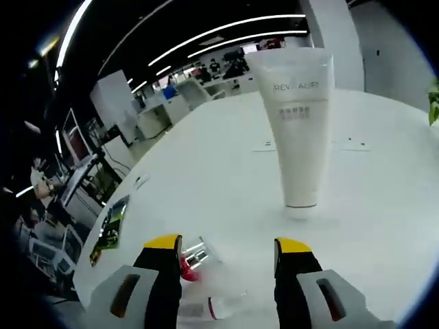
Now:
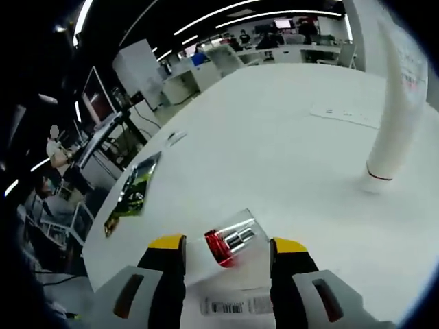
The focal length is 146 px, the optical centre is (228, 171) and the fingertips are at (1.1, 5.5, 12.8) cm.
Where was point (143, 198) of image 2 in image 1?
[118, 234]
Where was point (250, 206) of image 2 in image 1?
[203, 234]
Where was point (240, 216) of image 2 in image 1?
[196, 241]
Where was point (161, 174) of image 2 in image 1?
[131, 213]
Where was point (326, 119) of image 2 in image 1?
[265, 153]
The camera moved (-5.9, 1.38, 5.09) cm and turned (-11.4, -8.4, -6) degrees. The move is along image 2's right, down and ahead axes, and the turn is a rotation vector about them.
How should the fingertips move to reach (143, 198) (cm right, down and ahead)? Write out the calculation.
Match in image 1: (118, 234)
Lens distortion: too large to triangulate
Depth by eye: about 23.8 cm
Right of the camera: about -16.0 cm
Down from the camera: about 5.0 cm
From the fingertips = (right, down, depth) - fingertips = (-16.0, 5.0, 23.8) - (1.1, 5.5, 12.8) = (-17.1, -0.5, 11.0) cm
Is that point where the fingertips would close? no
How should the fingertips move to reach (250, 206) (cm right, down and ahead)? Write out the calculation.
Match in image 1: (203, 234)
Lens distortion: too large to triangulate
Depth by eye: about 16.8 cm
Right of the camera = (x - centre x) * depth / focal length = (250 - 228) * 16.8 / 146 = 2.5 cm
Down from the camera = (y - centre y) * depth / focal length = (206 - 171) * 16.8 / 146 = 4.0 cm
From the fingertips = (right, down, depth) - fingertips = (2.5, 4.0, 16.8) - (1.1, 5.5, 12.8) = (1.4, -1.5, 4.0) cm
Is that point where the fingertips would close? no
